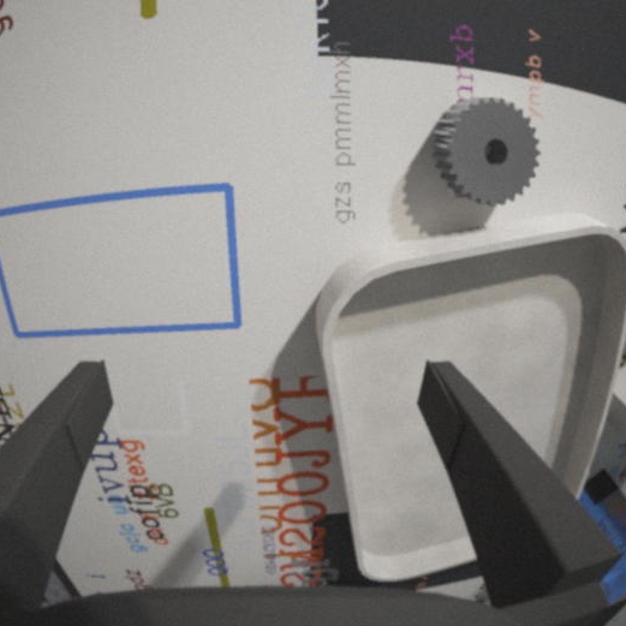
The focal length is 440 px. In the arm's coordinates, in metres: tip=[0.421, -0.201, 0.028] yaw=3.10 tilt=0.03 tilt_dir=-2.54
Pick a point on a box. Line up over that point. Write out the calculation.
Box: at (621, 534)
Going straight down, the gripper lands at: (261, 291)
Gap right in the picture ~ 0.242 m
Gap up in the picture ~ -0.150 m
Picture right, in the arm's axes = (cos(yaw), sin(yaw)) = (cos(3.10), sin(3.10)) = (-0.999, 0.042)
Picture up, in the arm's axes = (-sin(yaw), cos(yaw)) = (-0.042, -0.999)
Move = gap right * picture right + gap up * picture up = 0.242 * (-0.999, 0.042) + (-0.150) * (-0.042, -0.999) = (-0.235, 0.160) m
New position = tip + move = (0.421, -0.201) + (-0.235, 0.160) = (0.186, -0.041) m
Length of the move = sqrt((-0.235)**2 + 0.160**2) = 0.284 m
Lined up before the move (within 0.02 m)? 0.284 >= 0.02, so no
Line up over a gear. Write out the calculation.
Gear: at (502, 155)
Going straight down, the gripper lands at: (261, 291)
Gap right in the picture ~ 0.093 m
Gap up in the picture ~ 0.064 m
Picture right, in the arm's axes = (cos(yaw), sin(yaw)) = (cos(3.10), sin(3.10)) = (-0.999, 0.042)
Picture up, in the arm's axes = (-sin(yaw), cos(yaw)) = (-0.042, -0.999)
Move = gap right * picture right + gap up * picture up = 0.093 * (-0.999, 0.042) + 0.064 * (-0.042, -0.999) = (-0.096, -0.060) m
New position = tip + move = (0.421, -0.201) + (-0.096, -0.060) = (0.325, -0.261) m
Length of the move = sqrt((-0.096)**2 + (-0.060)**2) = 0.113 m
Lined up before the move (within 0.02 m)? 0.113 >= 0.02, so no
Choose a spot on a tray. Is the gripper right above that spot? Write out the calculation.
Tray: at (498, 335)
Going straight down, the gripper lands at: (261, 291)
Gap right in the picture ~ 0.113 m
Gap up in the picture ~ -0.020 m
Picture right, in the arm's axes = (cos(yaw), sin(yaw)) = (cos(3.10), sin(3.10)) = (-0.999, 0.042)
Picture up, in the arm's axes = (-sin(yaw), cos(yaw)) = (-0.042, -0.999)
Move = gap right * picture right + gap up * picture up = 0.113 * (-0.999, 0.042) + (-0.020) * (-0.042, -0.999) = (-0.112, 0.025) m
New position = tip + move = (0.421, -0.201) + (-0.112, 0.025) = (0.309, -0.176) m
Length of the move = sqrt((-0.112)**2 + 0.025**2) = 0.115 m
Lined up (within 0.02 m)? 0.115 >= 0.02, so no
